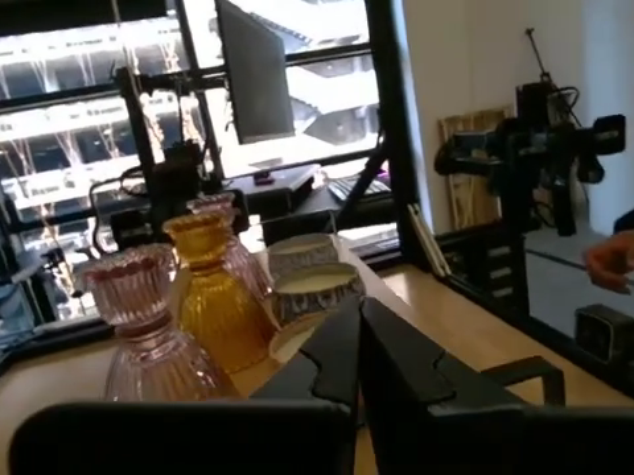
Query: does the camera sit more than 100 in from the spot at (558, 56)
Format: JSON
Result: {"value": true}
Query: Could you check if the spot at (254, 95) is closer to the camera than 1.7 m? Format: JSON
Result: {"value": true}
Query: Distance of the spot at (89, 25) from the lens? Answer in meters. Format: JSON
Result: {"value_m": 2.972}
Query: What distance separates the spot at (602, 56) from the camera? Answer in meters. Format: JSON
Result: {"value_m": 3.440}
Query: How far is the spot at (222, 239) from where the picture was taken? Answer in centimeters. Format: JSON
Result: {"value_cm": 27.9}
